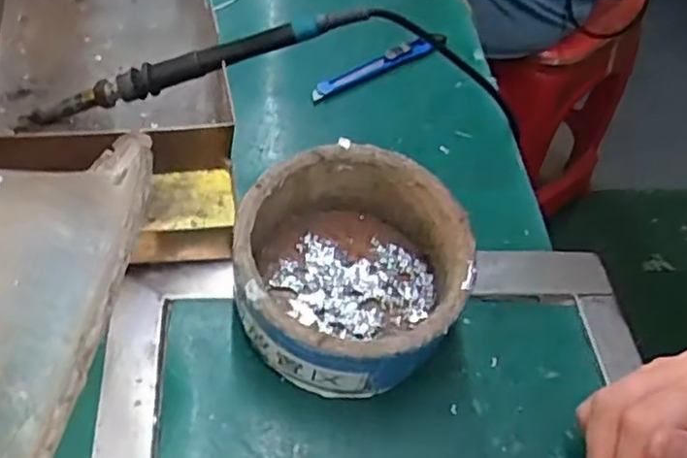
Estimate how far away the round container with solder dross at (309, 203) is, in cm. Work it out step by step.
Endpoints: (353, 142), (353, 399)
Real size ≈ 14.0 cm
Apparent size = 399 − 142 = 257 px
Focal length ≈ 670 px
Distance = focal length × real size / apparent size = 670 × 14.0 / 257 = 36.5 cm
